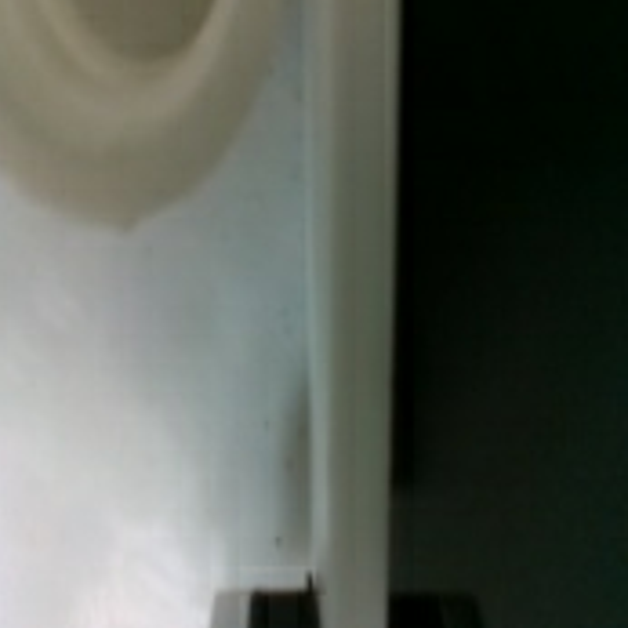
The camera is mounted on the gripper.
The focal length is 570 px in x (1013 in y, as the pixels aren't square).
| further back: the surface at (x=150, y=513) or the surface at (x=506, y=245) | the surface at (x=506, y=245) |
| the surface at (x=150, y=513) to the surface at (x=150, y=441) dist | 0.007 m |
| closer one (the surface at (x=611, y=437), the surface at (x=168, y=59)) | the surface at (x=168, y=59) |
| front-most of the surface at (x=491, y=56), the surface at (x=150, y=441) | the surface at (x=150, y=441) |
